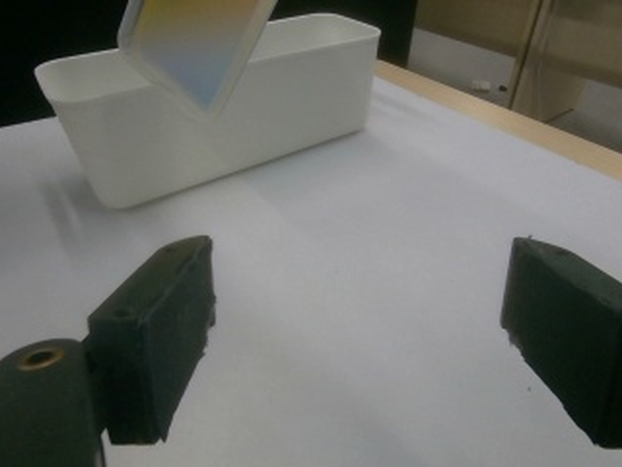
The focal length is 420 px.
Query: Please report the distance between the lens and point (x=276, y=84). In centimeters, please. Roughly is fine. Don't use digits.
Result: Thirty-four centimetres.
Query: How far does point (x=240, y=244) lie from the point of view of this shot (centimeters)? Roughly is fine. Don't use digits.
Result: Thirty centimetres.
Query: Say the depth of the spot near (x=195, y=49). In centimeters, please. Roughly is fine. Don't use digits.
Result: Twenty-two centimetres.
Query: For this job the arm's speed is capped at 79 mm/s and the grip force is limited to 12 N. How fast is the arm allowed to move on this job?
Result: The arm may move at up to 79 mm/s.
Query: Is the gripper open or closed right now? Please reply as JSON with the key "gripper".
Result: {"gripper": "open"}
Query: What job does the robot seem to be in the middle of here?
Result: It seems to be moving a thin, colourful item into or out of a white bin.
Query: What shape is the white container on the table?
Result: Long and rectangular with rounded corners
